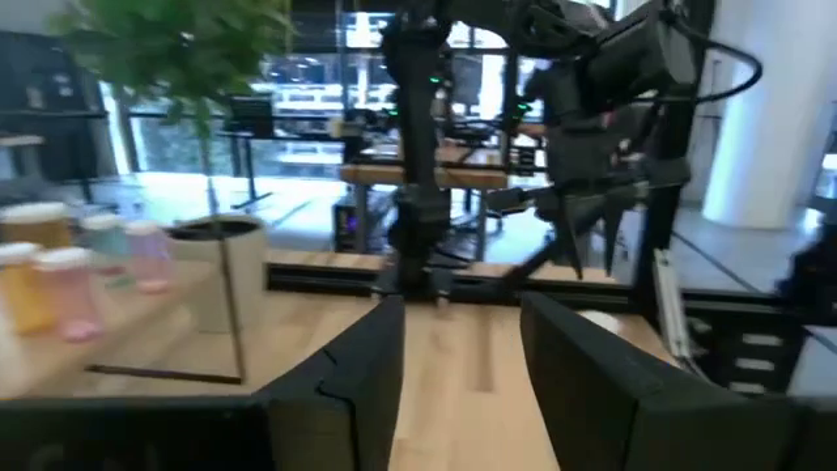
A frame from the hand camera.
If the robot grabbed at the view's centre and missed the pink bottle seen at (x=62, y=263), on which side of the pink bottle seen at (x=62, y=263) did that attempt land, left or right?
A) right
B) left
A
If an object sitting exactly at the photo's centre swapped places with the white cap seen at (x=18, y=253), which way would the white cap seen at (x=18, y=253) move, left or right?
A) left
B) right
B
